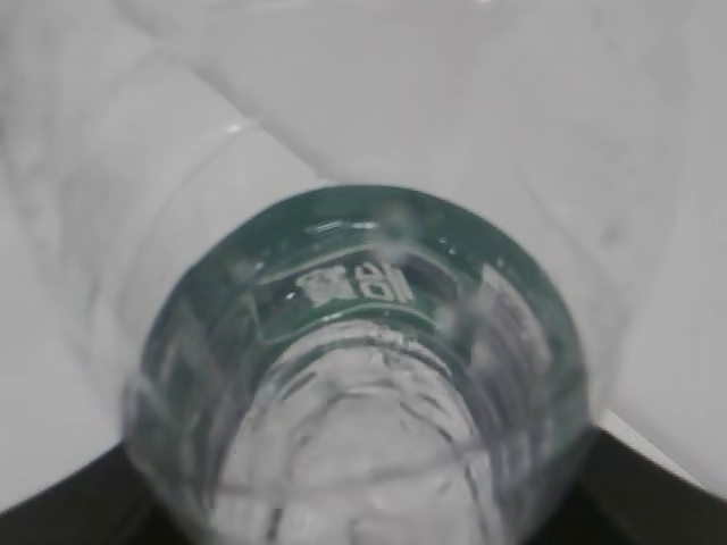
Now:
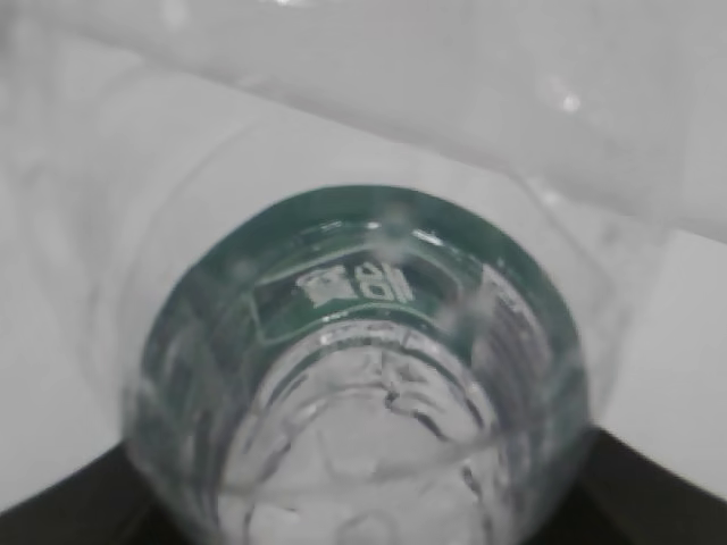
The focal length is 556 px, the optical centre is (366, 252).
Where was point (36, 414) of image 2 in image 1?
[71, 410]
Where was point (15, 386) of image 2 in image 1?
[61, 377]
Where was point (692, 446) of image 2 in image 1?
out of view
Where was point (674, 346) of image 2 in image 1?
out of view
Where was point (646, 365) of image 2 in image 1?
out of view
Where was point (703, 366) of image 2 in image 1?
out of view
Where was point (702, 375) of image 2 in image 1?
out of view
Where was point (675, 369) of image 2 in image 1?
out of view
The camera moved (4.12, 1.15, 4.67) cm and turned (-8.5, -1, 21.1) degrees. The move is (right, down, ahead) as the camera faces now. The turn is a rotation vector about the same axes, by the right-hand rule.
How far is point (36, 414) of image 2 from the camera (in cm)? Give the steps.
Same point in image 1: (71, 410)
Lens distortion: small
Without the rotation = (71, 410) rotated by (8.5, 1, -21.1) degrees = (153, 413)
Parallax in x = 153 - 36 = 117 px
Pixels from centre = 153 - 366 = -213 px
Depth = (focal length · move right - pixels from centre · move ahead) / parallax = (556 · 4.12 - (-213) · 4.67) / 117 = (2290.72 - (-994.71)) / 117 = 3285.43 / 117 = 28.1 cm
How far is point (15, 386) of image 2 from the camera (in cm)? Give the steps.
Same point in image 1: (61, 377)
Lens distortion: small
Without the rotation = (61, 377) rotated by (8.5, 1, -21.1) degrees = (131, 388)
Parallax in x = 131 - 15 = 116 px
Pixels from centre = 131 - 366 = -235 px
Depth = (focal length · move right - pixels from centre · move ahead) / parallax = (556 · 4.12 - (-235) · 4.67) / 116 = (2290.72 - (-1097.45)) / 116 = 3388.17 / 116 = 29.2 cm
